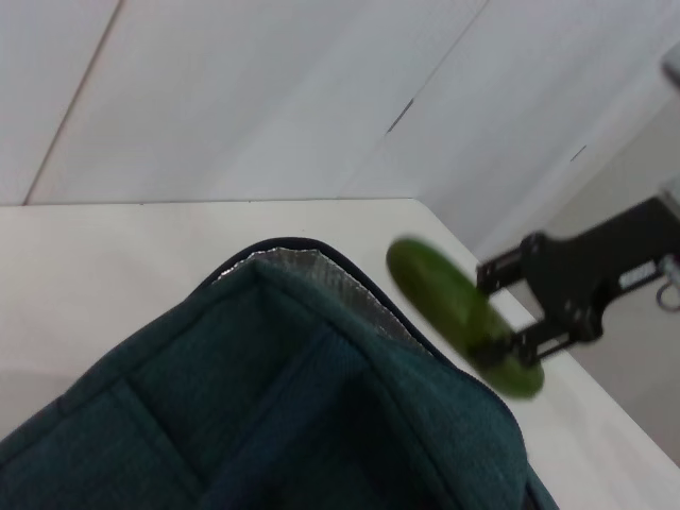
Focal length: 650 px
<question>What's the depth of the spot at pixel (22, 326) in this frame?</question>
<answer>The camera is 38.2 centimeters from the spot at pixel (22, 326).</answer>
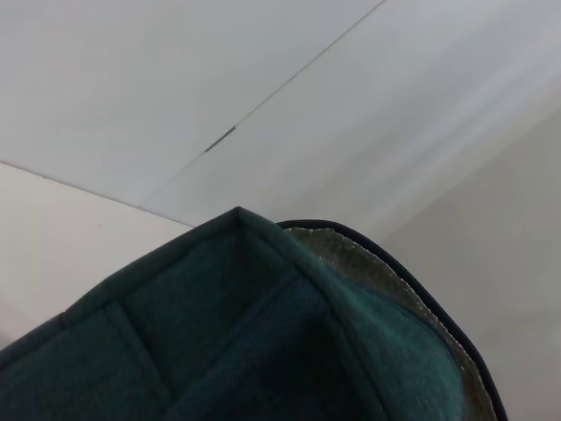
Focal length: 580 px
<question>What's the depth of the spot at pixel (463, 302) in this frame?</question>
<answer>The camera is 171.7 centimeters from the spot at pixel (463, 302).</answer>
